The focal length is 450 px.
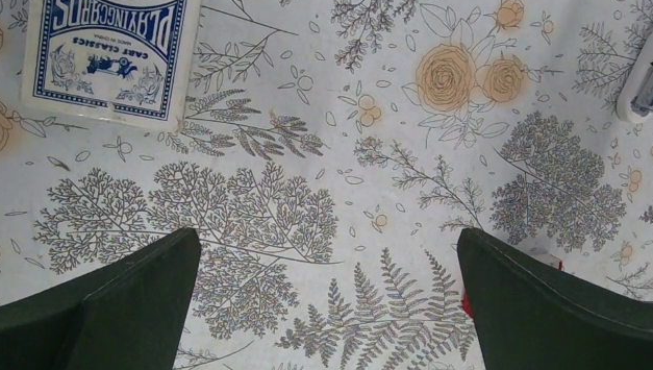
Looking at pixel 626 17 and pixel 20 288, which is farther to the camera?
pixel 626 17

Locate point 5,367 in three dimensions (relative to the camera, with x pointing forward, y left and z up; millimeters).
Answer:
(63, 44, -25)

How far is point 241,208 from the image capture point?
249 millimetres

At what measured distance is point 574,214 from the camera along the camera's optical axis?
315mm

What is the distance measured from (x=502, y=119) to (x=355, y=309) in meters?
0.152

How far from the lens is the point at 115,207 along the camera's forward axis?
0.231m

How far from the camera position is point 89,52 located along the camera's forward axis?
0.633 ft

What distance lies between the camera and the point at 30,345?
2.66 inches

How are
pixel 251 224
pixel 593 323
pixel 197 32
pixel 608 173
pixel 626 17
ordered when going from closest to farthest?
pixel 593 323
pixel 197 32
pixel 251 224
pixel 626 17
pixel 608 173

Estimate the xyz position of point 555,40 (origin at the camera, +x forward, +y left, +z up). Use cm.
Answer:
(27.5, -14.5, 9.1)

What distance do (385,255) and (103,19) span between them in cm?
19.8

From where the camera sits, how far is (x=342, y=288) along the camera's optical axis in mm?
279

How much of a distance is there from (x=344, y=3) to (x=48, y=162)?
0.168m

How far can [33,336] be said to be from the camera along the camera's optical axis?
68 mm

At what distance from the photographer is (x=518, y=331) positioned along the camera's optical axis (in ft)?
0.333

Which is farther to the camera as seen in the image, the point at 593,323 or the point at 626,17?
the point at 626,17

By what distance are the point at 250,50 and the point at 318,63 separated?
0.036 metres

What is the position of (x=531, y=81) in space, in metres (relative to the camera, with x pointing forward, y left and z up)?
(0.278, -0.130, 0.065)

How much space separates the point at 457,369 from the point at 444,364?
1.3 centimetres

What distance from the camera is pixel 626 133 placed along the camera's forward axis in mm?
310

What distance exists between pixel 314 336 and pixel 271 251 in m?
0.065

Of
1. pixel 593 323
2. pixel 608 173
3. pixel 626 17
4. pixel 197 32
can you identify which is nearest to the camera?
pixel 593 323

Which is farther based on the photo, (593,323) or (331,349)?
(331,349)
